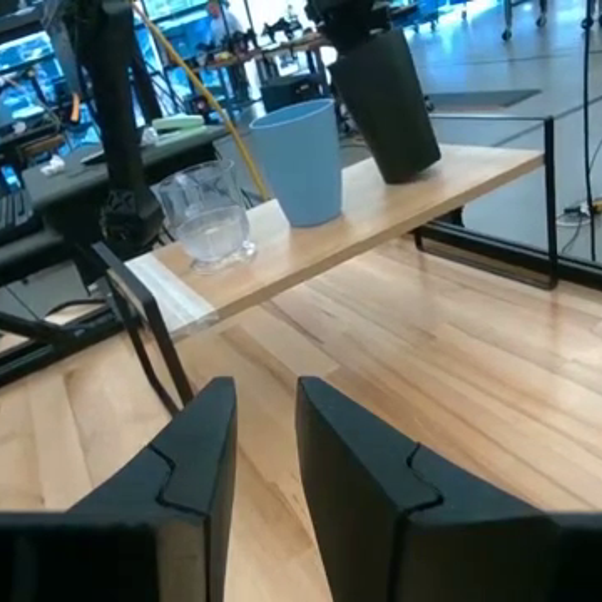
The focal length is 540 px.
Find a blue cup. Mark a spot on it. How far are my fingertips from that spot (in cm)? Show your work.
Where the fingertips would meet: pixel (274, 396), depth ≈ 10.9 cm
Blue cup: pixel (295, 132), depth ≈ 47.5 cm
Forward = object depth - fingertip depth = 47.5 - 10.9 = 36.6 cm
Right of the fingertips ≈ 5.4 cm
Down from the fingertips ≈ -16.8 cm
Total distance = √(forward² + right² + down²) = √(36.6² + 5.4² + (-16.8)²) = 40.6 cm
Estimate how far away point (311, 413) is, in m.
0.095
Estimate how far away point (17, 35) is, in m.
4.044
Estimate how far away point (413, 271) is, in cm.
69.1
